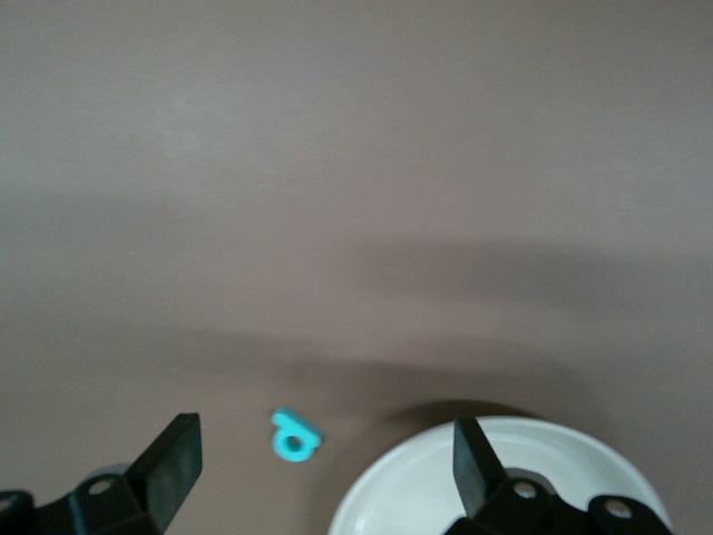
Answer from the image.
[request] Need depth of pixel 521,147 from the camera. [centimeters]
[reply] roughly 23.3 cm
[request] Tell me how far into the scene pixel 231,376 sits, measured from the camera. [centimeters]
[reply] roughly 26.5 cm
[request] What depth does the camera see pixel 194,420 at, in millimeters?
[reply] roughly 141 mm
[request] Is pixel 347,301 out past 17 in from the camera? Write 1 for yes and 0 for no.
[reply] 0
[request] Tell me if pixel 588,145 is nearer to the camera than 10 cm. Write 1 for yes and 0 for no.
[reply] 0
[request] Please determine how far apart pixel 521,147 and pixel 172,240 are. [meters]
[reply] roughly 0.205 m
